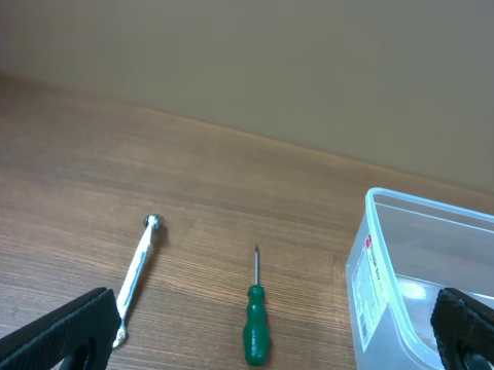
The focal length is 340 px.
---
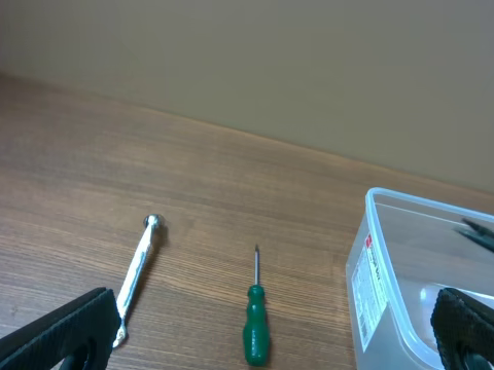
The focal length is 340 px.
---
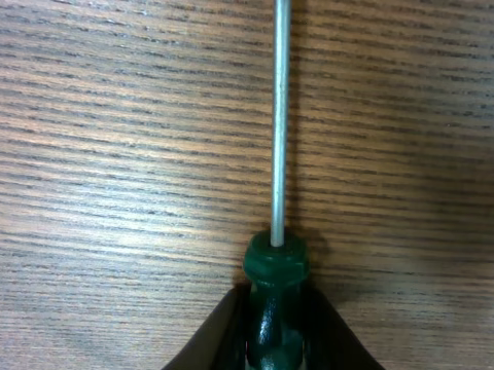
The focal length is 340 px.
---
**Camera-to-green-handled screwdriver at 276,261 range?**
7.8 centimetres.

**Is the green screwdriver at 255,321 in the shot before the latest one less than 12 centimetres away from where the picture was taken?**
no

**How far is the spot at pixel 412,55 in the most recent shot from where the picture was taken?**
It's 6.4 centimetres away.

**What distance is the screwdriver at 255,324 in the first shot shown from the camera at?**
That's 26.6 centimetres.

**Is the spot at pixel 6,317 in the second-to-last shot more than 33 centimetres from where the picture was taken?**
no

